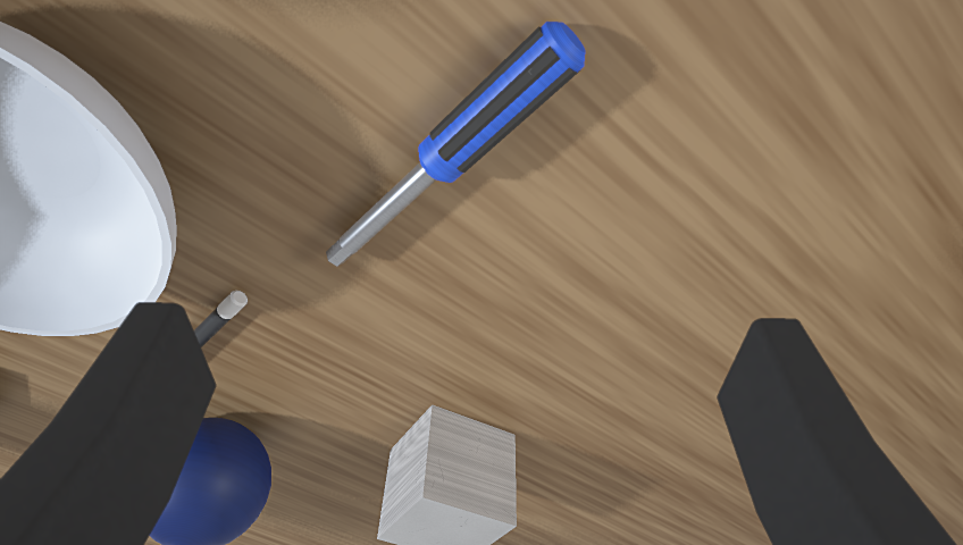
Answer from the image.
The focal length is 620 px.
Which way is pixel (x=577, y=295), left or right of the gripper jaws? Hmm, right.
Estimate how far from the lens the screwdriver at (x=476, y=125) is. The camera is 0.197 meters from the screwdriver at (x=476, y=125).
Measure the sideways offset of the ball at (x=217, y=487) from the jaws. That's 0.126 meters to the left.
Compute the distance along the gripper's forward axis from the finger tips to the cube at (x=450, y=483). Roughly 0.090 meters.
